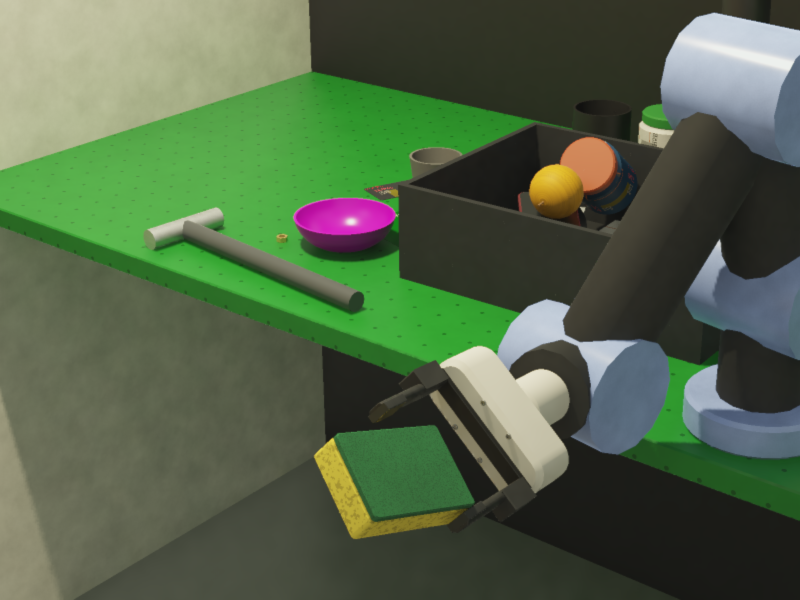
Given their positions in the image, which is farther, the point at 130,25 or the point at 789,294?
the point at 130,25

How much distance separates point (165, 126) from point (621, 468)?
3.116ft

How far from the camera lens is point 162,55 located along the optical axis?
232.1cm

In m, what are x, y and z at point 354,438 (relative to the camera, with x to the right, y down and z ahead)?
(-0.033, 0.101, 1.049)

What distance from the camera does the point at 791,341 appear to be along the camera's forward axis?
4.243 feet

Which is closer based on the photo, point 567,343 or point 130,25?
point 567,343

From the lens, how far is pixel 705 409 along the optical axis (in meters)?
1.370

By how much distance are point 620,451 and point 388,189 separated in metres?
0.816

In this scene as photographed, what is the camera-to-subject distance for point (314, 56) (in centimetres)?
258.9

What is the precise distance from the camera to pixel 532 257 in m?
1.617

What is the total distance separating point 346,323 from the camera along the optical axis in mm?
1636

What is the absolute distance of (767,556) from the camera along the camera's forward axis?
7.584 ft

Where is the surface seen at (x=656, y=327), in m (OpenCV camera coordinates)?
(0.227, 0.024, 1.277)

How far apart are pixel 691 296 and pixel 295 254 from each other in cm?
61.8

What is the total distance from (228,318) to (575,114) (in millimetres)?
849

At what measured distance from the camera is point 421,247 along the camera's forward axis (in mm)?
1713

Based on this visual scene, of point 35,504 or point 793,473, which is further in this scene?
point 35,504

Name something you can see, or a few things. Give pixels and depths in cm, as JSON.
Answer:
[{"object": "jar", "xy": [601, 175], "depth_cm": 172.9}, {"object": "bowl", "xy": [344, 222], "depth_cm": 188.9}]
